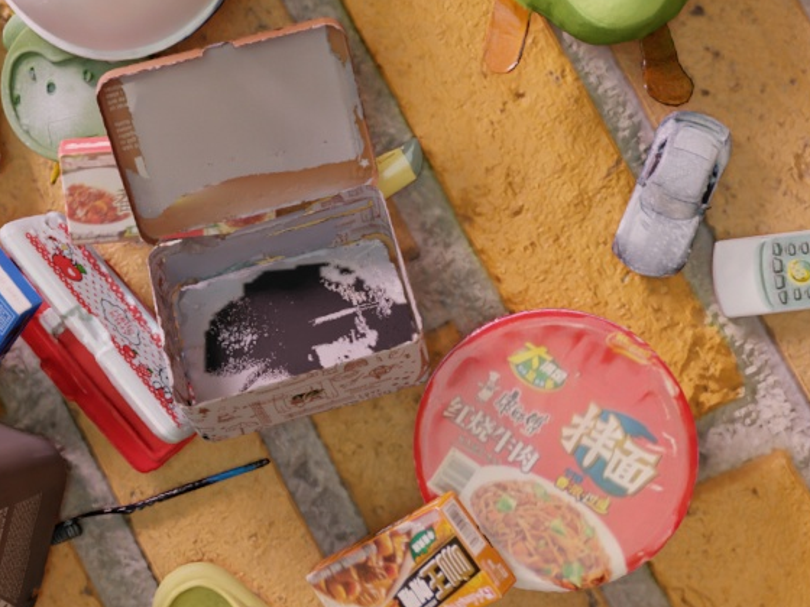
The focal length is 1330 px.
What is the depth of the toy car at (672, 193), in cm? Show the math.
Edge pixels: (704, 113), (639, 275)
Real size ≈ 12.2 cm
Size in pixels = √((704 - 639)² + (275 - 113)²) = 175 px
Depth = focal length · real size / size in pixels = 1330 · 12.2 / 175 = 92.7 cm
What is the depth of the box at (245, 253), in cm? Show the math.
Edge pixels: (215, 44), (312, 415)
Real size ≈ 26.7 cm
Size in pixels = √((312 - 215)² + (415 - 44)²) = 383 px
Depth = focal length · real size / size in pixels = 1330 · 26.7 / 383 = 92.7 cm
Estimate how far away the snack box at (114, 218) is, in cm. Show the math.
Edge pixels: (67, 224), (266, 215)
Real size ≈ 14.5 cm
Size in pixels = √((266 - 67)² + (224 - 215)²) = 199 px
Depth = focal length · real size / size in pixels = 1330 · 14.5 / 199 = 96.9 cm
